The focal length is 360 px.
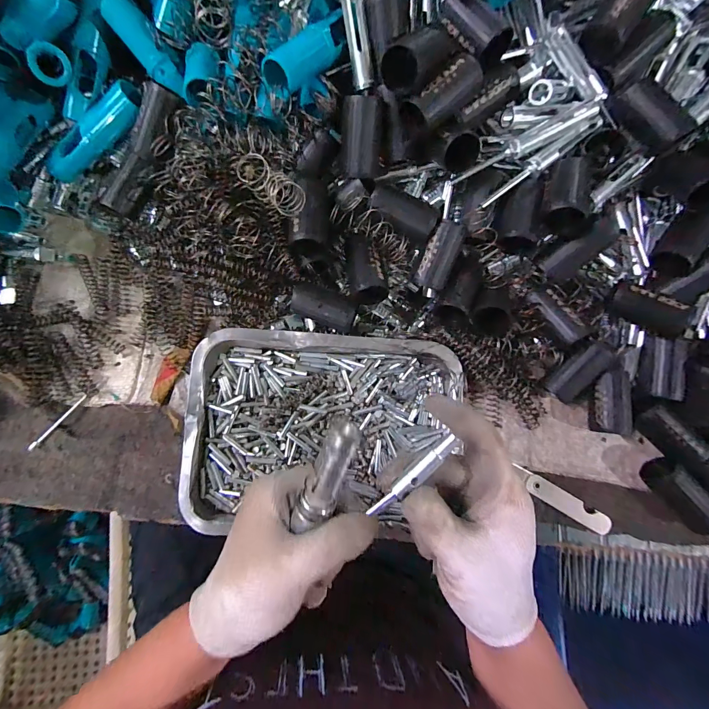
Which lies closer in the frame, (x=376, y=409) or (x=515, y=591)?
(x=515, y=591)

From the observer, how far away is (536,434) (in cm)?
38.4

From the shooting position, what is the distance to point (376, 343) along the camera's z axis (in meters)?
0.345

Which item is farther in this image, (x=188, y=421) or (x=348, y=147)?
(x=188, y=421)

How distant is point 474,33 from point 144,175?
30.8 centimetres

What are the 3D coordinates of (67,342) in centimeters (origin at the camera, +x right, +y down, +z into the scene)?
(-29.9, -1.4, 35.0)

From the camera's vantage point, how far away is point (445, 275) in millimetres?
328

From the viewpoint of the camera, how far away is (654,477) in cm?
37.6

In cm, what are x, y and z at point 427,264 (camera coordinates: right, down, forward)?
(6.4, -8.3, 32.5)

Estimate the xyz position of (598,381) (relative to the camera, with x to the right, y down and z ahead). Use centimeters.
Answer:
(23.7, 2.4, 37.2)

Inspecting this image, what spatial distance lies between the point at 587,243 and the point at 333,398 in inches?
10.89

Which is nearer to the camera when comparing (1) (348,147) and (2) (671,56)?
(1) (348,147)

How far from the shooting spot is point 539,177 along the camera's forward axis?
0.325 m

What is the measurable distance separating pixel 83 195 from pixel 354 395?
14.24 inches

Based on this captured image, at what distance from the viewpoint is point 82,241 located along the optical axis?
374mm

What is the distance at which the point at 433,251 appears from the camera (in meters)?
0.322

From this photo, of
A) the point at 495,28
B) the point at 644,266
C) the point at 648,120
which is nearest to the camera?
the point at 495,28

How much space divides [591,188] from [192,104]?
36.6 cm

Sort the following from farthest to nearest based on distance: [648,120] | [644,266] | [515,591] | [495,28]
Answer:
[644,266], [648,120], [495,28], [515,591]

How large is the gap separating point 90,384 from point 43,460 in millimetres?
81

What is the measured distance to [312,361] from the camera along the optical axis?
35.1 centimetres

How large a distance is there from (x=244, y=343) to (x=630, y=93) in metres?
0.416

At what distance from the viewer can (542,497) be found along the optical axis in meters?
0.373
